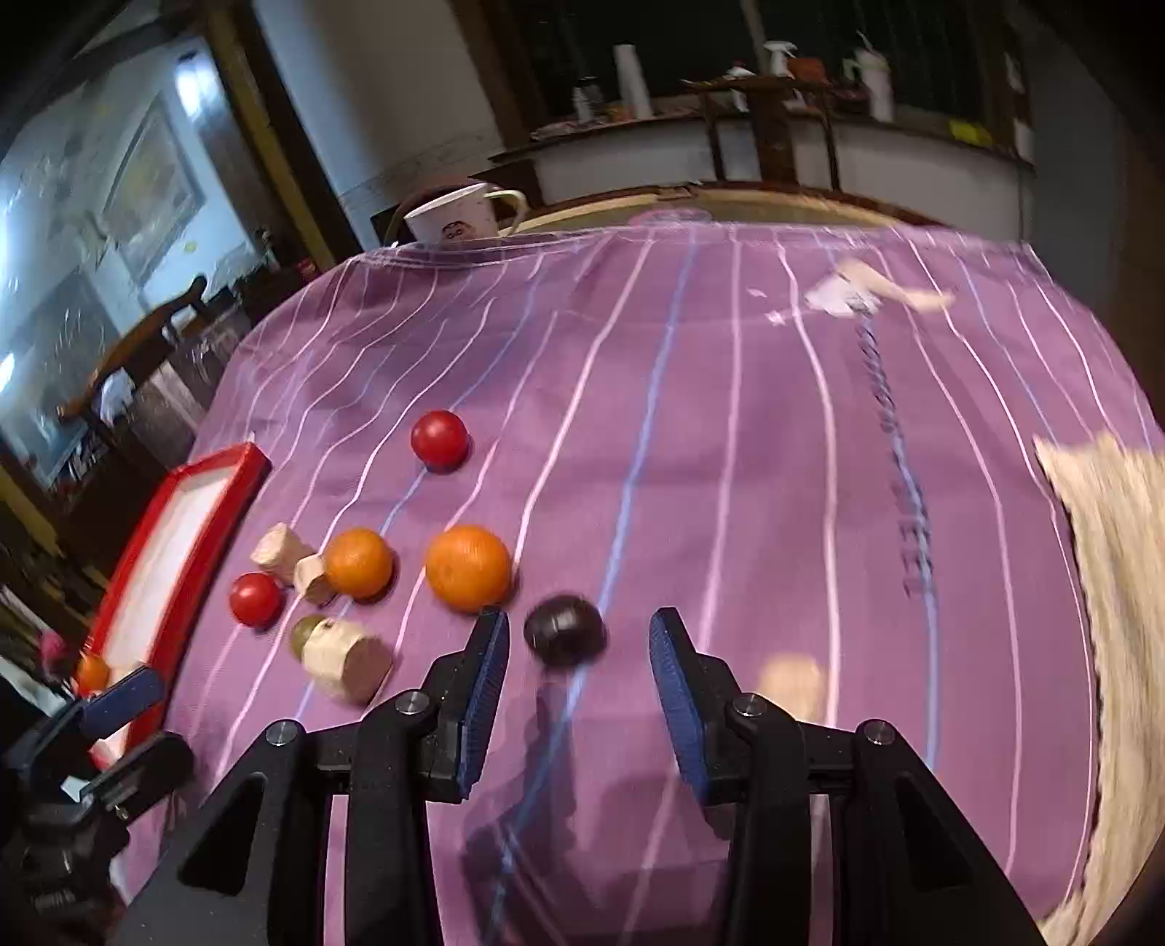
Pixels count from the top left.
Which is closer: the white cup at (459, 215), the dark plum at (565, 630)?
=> The dark plum
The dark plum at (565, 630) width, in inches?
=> Approx. 1.1in
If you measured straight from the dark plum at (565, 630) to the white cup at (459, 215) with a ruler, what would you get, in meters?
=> Approx. 0.461m
